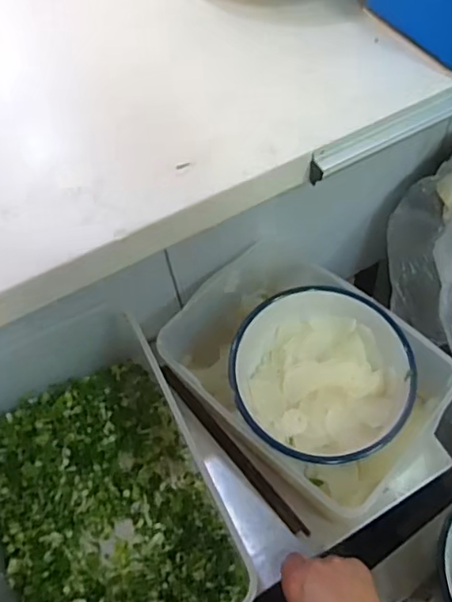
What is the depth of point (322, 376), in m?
0.531
